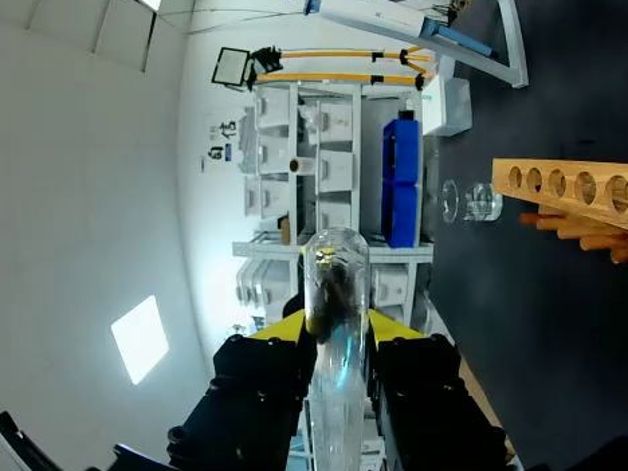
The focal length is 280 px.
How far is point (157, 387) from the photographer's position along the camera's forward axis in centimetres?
209.7

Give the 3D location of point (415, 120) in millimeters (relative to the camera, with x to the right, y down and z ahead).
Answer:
(666, -761, 1681)

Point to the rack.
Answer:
[615,205]

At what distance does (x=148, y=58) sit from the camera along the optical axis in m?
1.716

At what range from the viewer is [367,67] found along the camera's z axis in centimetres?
200.3

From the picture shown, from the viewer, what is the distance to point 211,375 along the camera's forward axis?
122.05 inches

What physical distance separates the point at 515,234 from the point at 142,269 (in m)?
2.474

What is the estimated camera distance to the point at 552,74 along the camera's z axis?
19.1 centimetres

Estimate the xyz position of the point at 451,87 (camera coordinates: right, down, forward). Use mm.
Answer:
(251, -270, 426)

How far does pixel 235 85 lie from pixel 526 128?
164.4cm

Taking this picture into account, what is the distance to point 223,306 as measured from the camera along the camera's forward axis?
2793mm

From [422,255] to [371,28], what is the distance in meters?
1.784

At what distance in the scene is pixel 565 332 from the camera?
7.77 inches

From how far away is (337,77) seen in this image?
153.5 centimetres

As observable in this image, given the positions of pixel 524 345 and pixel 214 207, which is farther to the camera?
pixel 214 207

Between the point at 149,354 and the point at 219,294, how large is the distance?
3.264 ft

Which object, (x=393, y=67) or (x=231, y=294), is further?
(x=231, y=294)

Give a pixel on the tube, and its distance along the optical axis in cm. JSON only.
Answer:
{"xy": [336, 367], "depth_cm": 16.7}

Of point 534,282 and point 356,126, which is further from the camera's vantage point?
point 356,126
